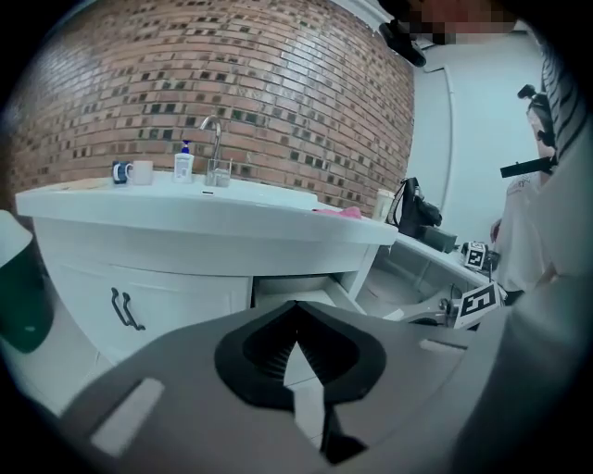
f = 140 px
- Range to the drawer near column 291, row 289?
- about 40.1 cm
- Range to the spot at column 218, row 219?
- about 16.2 cm
- Range to the spot at column 246, row 157?
- about 55.1 cm
- Range to the spot at column 195, row 203?
- about 14.4 cm
- Range to the spot at column 326, row 172?
- about 71.9 cm
